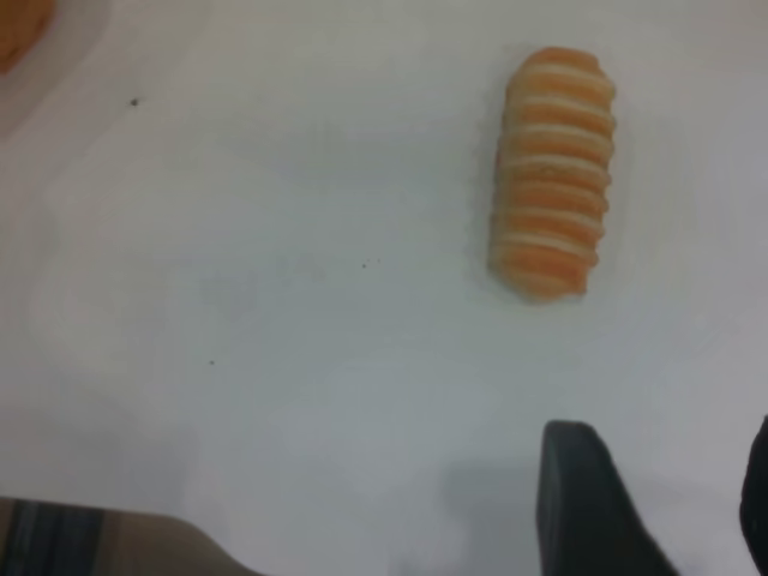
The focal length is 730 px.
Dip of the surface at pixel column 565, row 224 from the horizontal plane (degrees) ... 14
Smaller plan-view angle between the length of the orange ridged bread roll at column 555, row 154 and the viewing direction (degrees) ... 11
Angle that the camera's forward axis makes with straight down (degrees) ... 13
